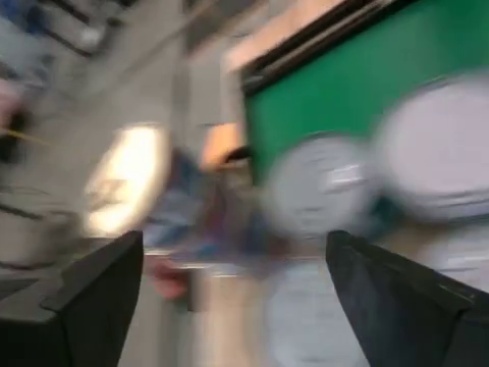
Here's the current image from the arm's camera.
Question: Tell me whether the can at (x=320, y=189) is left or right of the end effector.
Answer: right

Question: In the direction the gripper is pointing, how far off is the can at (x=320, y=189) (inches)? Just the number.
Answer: 5.1

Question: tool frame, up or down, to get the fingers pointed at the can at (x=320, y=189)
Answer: down

